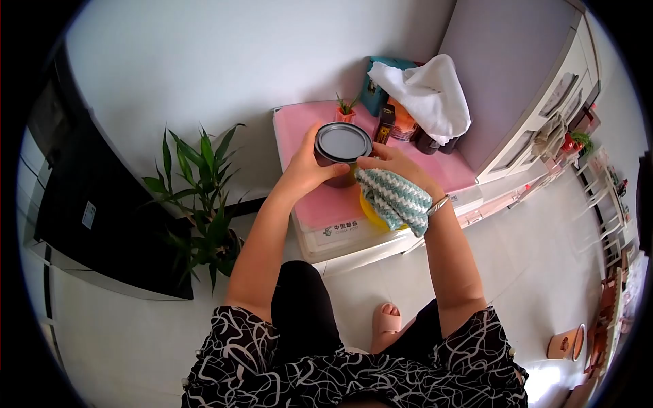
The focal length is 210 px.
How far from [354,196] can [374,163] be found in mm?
96

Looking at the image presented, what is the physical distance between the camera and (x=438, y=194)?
25.5 cm

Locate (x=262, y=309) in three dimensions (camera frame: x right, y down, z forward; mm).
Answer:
(-111, 159, 274)

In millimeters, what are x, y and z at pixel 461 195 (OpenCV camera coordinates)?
(281, -22, 409)

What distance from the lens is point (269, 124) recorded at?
48.8cm

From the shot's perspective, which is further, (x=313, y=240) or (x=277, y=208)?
(x=313, y=240)

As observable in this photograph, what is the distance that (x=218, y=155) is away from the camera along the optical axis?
1.427 ft

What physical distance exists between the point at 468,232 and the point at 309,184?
104.9cm

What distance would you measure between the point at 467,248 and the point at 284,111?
492 millimetres

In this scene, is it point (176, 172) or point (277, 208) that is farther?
point (176, 172)

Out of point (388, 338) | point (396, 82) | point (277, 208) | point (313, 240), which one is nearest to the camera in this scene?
point (277, 208)

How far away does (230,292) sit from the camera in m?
0.269

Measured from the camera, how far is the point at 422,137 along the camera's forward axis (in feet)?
1.448

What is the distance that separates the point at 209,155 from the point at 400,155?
35.8 centimetres

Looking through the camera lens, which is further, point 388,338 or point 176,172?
point 388,338

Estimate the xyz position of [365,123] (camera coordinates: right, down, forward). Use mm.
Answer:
(75, -206, 495)

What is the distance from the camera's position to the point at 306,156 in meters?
0.304

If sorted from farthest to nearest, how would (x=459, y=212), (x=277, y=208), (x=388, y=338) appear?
1. (x=388, y=338)
2. (x=459, y=212)
3. (x=277, y=208)

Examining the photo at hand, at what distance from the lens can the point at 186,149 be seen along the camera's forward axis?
34.3 centimetres

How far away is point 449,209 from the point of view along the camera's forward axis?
0.255 meters

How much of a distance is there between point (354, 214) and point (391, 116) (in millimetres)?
201

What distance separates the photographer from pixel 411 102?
0.355 meters

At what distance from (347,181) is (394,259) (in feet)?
1.852
